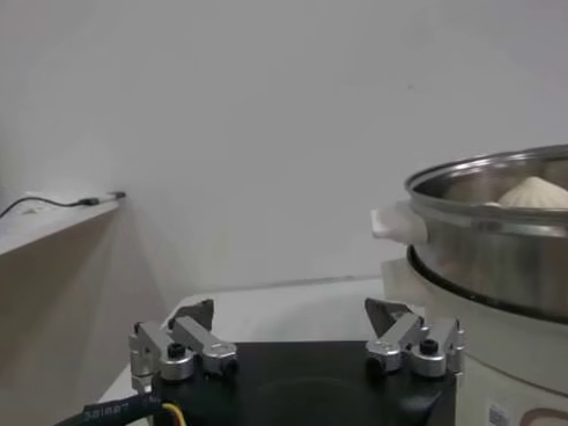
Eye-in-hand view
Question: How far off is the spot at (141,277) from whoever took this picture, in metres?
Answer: About 0.761 m.

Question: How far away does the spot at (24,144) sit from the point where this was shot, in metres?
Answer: About 0.729 m.

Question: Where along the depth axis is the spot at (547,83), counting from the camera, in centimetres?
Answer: About 59.5 cm.

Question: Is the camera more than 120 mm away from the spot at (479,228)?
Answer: Yes.

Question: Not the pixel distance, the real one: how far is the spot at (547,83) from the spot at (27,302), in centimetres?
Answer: About 106.8 cm.

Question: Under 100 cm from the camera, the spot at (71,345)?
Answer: Yes.

